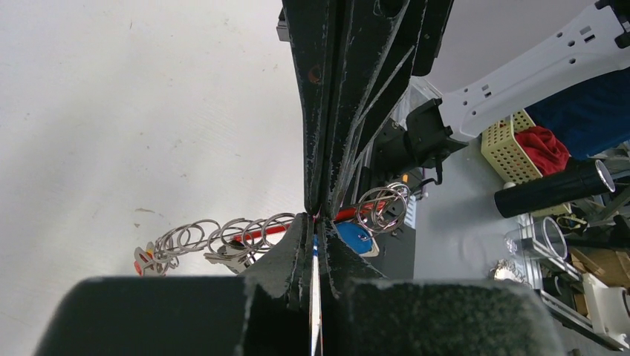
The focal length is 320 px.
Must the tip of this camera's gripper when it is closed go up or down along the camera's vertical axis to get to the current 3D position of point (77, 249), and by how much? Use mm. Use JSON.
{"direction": "down", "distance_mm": 43}

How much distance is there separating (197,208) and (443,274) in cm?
43.5

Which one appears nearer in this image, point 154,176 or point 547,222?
point 154,176

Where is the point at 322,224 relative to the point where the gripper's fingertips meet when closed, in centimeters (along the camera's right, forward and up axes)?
(0.3, -2.4, 0.2)

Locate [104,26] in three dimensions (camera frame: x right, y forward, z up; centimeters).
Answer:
(-24.8, 36.7, 17.8)

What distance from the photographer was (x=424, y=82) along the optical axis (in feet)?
2.44

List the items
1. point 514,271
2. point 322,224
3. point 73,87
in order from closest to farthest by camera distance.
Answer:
point 322,224 < point 73,87 < point 514,271

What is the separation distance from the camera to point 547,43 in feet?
1.23

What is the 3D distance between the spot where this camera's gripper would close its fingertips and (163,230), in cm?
24.1

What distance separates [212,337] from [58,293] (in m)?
0.32

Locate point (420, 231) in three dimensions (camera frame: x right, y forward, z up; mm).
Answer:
(179, 574, -91)

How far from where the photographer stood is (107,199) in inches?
12.13

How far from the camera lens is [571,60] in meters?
0.35

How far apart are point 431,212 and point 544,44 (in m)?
0.33

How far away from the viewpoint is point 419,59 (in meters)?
0.15

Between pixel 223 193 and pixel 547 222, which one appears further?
pixel 547 222

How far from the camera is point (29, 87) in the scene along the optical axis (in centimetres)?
30.3

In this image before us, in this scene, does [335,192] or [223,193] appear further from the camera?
[223,193]

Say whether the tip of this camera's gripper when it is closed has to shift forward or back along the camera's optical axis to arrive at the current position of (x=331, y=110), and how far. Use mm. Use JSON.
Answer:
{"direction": "back", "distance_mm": 31}

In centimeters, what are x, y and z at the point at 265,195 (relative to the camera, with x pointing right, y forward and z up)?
(-6.9, 41.4, -1.9)

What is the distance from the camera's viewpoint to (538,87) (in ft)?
1.26

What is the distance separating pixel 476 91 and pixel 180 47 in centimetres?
39.4

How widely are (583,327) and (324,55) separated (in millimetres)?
1026

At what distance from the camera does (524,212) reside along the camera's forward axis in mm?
761

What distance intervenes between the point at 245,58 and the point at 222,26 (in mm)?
57

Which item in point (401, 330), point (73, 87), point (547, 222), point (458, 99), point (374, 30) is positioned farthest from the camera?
point (547, 222)

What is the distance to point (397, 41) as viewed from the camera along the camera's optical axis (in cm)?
13.5
